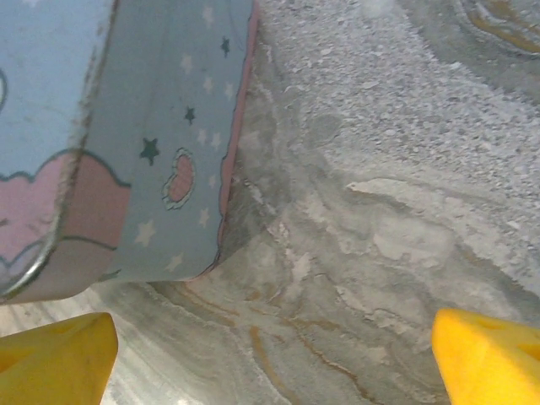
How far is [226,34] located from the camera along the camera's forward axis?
0.11 m

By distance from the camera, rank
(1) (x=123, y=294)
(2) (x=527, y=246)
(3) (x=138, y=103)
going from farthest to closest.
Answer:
(1) (x=123, y=294), (2) (x=527, y=246), (3) (x=138, y=103)

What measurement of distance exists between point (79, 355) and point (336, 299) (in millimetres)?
75

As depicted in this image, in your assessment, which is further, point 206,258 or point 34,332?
point 206,258

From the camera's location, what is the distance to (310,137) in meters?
0.12

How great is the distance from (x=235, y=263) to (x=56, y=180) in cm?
7.5

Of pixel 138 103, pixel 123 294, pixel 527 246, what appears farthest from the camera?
pixel 123 294

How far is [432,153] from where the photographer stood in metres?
0.11

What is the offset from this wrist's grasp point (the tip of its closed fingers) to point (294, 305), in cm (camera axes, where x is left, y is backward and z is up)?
(-0.7, -2.0, 0.0)

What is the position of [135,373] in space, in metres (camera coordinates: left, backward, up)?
(0.051, -0.122, -0.064)

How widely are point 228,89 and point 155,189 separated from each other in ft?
0.17

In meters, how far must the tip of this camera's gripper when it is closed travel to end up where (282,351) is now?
0.02

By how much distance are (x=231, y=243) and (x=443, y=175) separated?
0.254 feet

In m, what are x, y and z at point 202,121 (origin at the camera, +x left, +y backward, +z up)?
(0.021, -0.101, 0.025)

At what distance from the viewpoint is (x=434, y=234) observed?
0.350 ft

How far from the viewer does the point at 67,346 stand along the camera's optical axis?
74 mm

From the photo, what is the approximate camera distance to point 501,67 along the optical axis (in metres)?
0.11

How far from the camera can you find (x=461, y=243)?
0.342ft

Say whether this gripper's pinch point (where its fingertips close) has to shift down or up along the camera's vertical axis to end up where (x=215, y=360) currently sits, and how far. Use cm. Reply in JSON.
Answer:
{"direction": "down", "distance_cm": 2.0}

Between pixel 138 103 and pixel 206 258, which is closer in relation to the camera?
pixel 138 103

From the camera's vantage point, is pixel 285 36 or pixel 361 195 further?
pixel 285 36

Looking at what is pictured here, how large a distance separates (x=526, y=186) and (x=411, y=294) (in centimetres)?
5.0

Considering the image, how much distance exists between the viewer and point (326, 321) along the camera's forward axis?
0.358ft

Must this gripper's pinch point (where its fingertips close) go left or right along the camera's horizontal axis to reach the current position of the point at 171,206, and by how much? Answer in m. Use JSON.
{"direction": "left", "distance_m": 0.028}

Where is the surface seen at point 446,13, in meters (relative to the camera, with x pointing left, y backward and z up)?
(-0.065, -0.121, 0.070)

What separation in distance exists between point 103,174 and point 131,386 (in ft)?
0.32

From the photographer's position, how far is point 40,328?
80mm
